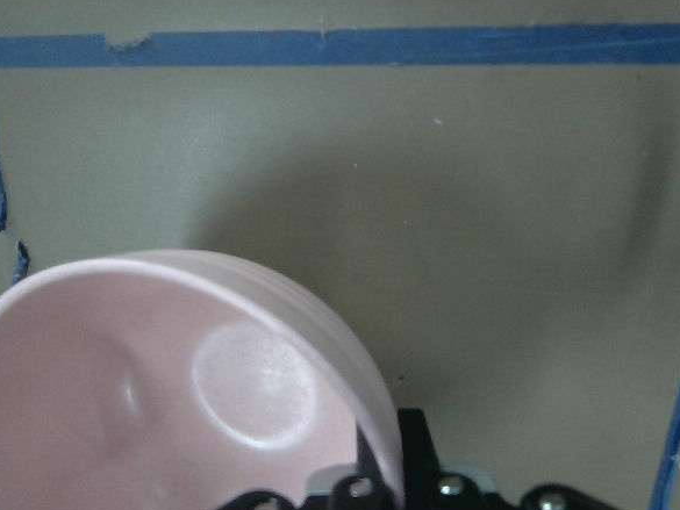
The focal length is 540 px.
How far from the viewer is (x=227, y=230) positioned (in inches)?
7.25

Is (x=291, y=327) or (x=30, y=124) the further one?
(x=30, y=124)

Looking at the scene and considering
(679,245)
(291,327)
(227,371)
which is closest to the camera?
(291,327)

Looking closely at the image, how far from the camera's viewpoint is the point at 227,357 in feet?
0.57

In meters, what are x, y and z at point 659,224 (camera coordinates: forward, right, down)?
(0.151, 0.091, -0.009)

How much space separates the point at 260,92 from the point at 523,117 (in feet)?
0.26

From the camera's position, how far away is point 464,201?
162 mm

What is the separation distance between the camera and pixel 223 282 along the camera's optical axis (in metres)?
0.12

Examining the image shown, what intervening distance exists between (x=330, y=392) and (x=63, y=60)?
138 millimetres

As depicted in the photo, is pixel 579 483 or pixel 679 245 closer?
pixel 679 245

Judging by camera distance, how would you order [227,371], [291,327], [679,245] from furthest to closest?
[227,371] → [679,245] → [291,327]

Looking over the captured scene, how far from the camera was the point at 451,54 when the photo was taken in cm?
14.8

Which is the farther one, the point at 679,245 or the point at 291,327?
the point at 679,245

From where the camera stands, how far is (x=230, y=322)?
0.553ft

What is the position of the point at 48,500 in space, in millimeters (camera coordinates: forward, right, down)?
(145, -78, 66)

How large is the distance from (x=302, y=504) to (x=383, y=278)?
3.12 inches

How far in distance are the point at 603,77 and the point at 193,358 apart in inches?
5.75

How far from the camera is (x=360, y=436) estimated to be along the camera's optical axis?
0.448 feet

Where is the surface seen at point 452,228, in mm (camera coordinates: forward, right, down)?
(166, 35, -8)

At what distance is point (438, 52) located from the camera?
5.86 inches

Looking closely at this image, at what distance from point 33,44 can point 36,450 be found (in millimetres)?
127

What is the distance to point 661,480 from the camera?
0.18 meters

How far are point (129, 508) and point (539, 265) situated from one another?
0.14 meters
